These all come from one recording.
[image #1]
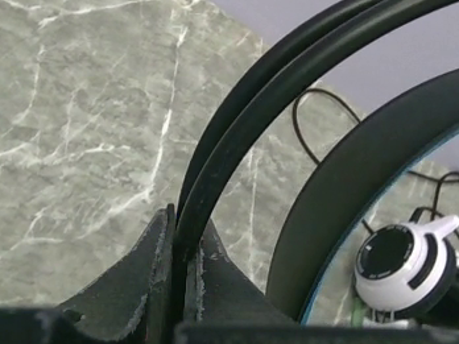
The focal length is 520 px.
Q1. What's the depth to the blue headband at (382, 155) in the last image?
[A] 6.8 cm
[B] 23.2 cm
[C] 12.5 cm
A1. C

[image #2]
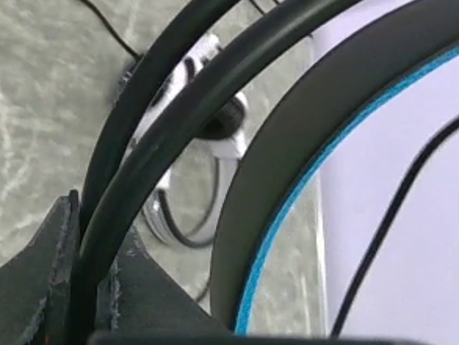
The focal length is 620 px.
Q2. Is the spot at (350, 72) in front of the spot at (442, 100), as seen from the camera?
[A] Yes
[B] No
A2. A

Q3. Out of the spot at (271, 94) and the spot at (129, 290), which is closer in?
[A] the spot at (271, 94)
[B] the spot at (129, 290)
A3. B

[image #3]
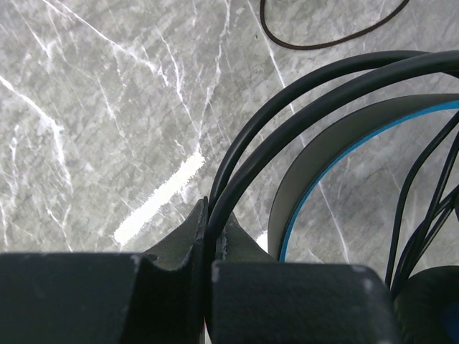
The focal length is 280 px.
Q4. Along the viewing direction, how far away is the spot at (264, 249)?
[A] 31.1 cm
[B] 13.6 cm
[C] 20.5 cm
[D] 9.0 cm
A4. A

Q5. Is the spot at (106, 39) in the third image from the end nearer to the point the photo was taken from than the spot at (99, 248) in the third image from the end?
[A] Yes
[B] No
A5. B

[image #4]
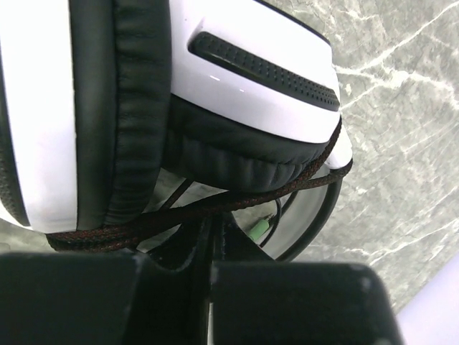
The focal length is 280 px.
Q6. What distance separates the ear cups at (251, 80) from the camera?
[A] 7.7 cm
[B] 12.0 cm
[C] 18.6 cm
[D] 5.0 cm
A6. A

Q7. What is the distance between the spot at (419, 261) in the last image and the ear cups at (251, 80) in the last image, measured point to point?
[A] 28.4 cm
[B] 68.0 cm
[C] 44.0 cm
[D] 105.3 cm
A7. C

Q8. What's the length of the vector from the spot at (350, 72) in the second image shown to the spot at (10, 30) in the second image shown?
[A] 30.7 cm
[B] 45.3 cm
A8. B

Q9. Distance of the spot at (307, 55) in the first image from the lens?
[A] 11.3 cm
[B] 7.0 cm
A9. A

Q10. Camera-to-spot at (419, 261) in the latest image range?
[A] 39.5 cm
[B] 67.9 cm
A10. A

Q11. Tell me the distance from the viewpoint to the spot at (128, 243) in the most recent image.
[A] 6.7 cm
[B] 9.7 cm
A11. B

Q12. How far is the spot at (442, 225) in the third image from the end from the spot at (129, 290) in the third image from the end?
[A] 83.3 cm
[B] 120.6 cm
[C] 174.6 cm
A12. A

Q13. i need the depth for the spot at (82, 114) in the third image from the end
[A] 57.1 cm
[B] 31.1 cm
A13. A

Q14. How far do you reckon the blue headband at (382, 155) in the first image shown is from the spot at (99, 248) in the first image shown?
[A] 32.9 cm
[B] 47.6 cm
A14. A

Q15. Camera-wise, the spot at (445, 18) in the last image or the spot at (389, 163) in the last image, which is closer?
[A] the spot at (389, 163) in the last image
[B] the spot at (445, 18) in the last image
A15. B

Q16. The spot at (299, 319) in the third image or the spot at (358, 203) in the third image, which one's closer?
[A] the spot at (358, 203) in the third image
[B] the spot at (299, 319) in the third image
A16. B

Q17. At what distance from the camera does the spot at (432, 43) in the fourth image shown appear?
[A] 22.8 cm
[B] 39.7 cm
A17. A

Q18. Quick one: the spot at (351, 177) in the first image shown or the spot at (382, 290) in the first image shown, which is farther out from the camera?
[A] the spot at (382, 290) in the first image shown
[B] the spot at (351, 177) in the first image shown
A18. A

